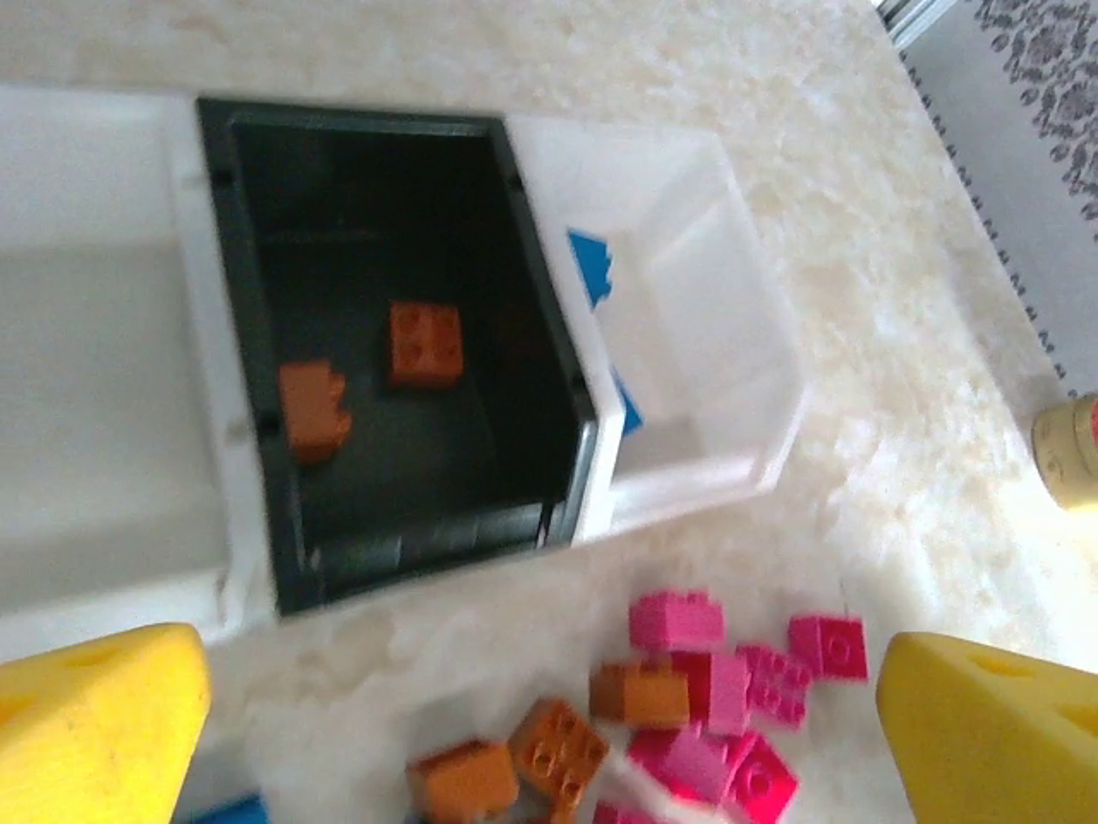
> The orange-brown brick at <424, 330>: how wide in centimetres?
3.1 centimeters.
> Camera-to-orange-brown brick at <424, 330> range in centimetres?
30.3 centimeters.
